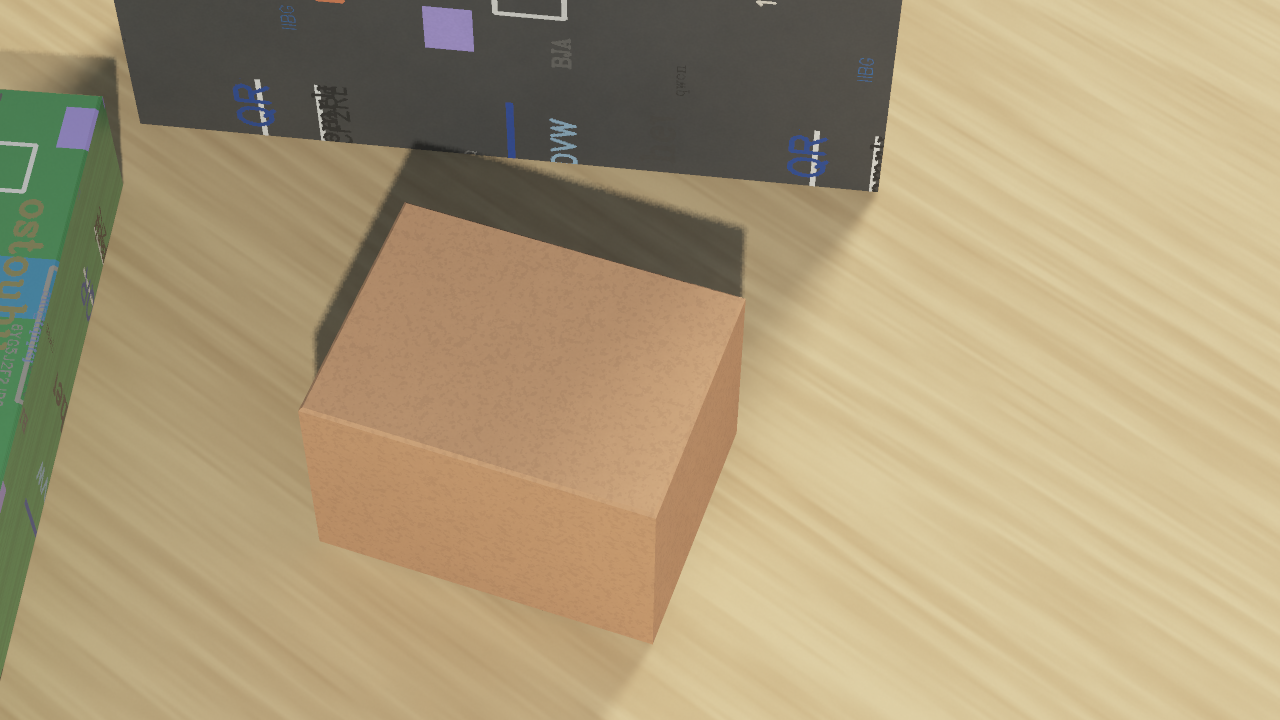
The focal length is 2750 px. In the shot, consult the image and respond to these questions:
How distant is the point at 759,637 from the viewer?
663 millimetres

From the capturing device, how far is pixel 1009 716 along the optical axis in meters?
0.65

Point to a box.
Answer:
(524, 420)

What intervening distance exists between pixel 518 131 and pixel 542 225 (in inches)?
1.04

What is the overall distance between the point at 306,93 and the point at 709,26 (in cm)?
11.4

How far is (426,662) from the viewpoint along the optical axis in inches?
25.93

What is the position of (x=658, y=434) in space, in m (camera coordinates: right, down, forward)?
(0.004, 0.017, 0.627)

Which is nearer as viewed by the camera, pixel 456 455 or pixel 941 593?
pixel 456 455

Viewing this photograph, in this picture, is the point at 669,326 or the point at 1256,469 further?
the point at 1256,469

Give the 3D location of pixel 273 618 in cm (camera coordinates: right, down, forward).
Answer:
(-8.9, 6.3, 66.5)

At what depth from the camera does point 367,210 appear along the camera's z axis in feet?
2.42

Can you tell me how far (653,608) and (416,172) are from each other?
0.526 ft

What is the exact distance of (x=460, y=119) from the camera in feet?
2.42

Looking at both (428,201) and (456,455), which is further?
(428,201)

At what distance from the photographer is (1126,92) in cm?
76.4

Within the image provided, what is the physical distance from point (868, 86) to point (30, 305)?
21.8 centimetres

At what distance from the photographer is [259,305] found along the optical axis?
71.9cm

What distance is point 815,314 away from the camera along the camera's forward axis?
71.9 cm
